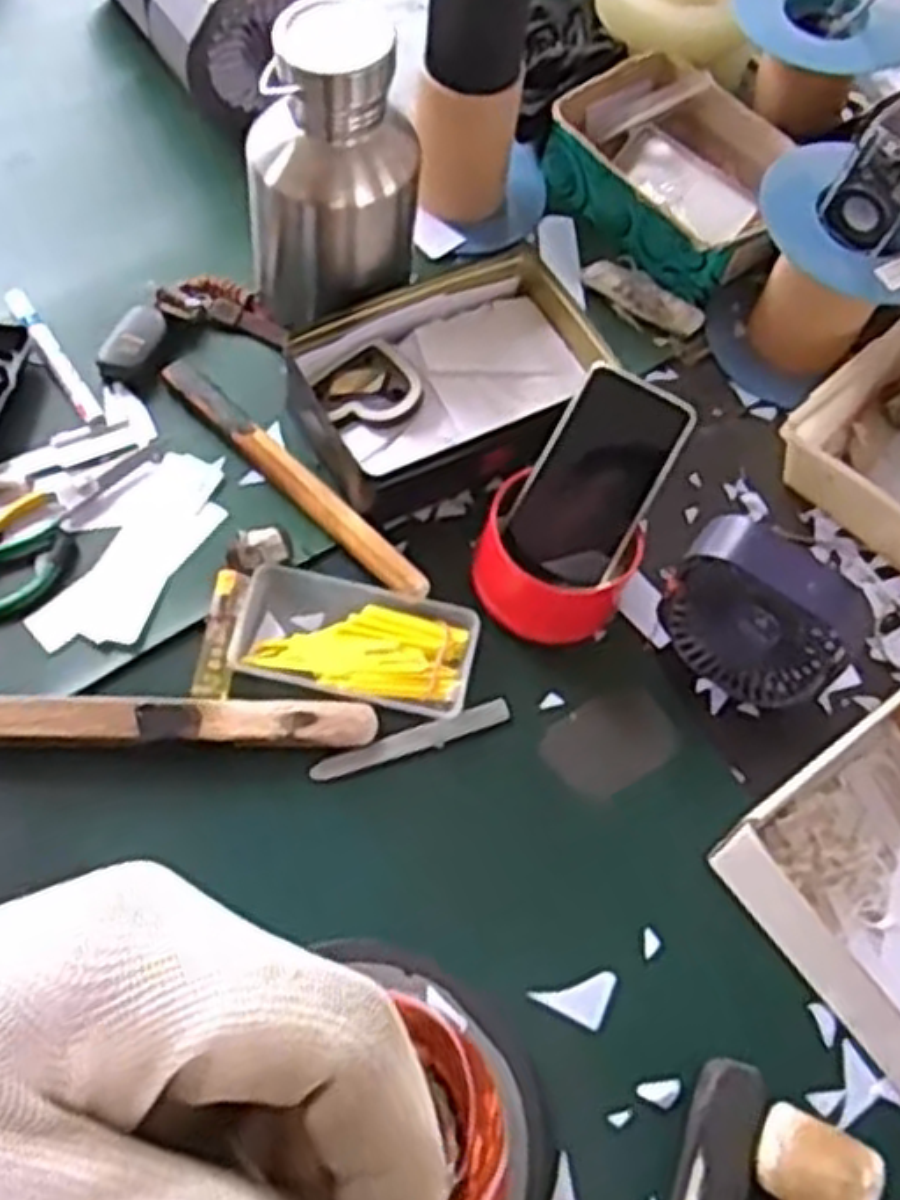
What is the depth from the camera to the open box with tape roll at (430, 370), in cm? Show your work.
Opposite edges: (305, 446), (584, 312)
Actual size parallel to the image plane ~ 23.1 cm
Size in the image = sqrt((584 - 305)**2 + (446 - 312)**2) = 310 px
Focal length ~ 1170 px
Depth = focal length * actual size / size in the image = 1170 * 23.1 / 310 = 87.2 cm
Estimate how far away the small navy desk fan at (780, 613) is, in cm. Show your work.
Opposite edges: (683, 555), (837, 678)
Actual size parallel to the image plane ~ 12.7 cm
Size in the image = sqrt((837 - 683)**2 + (678 - 555)**2) = 197 px
Depth = focal length * actual size / size in the image = 1170 * 12.7 / 197 = 75.4 cm
